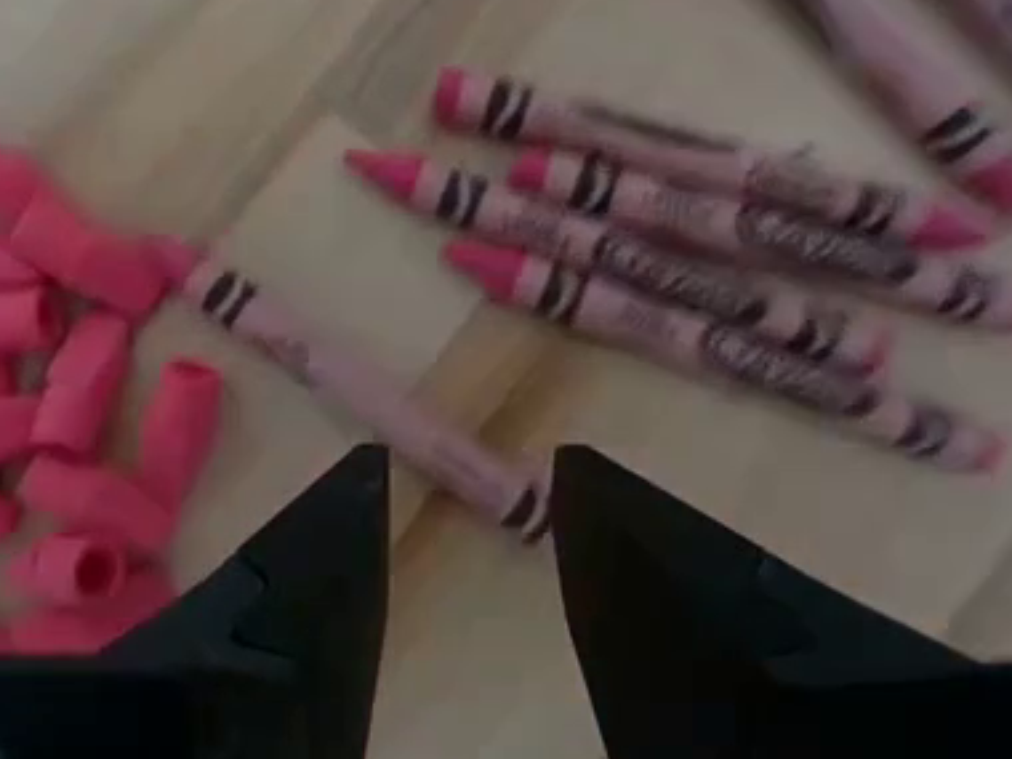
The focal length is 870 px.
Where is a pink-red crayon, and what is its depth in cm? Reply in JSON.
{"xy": [528, 280], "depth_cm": 14.0}
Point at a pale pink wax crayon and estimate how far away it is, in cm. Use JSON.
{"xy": [331, 371], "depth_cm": 14.4}
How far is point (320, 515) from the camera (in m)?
0.082
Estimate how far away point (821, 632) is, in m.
0.062
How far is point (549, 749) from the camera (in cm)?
14.0
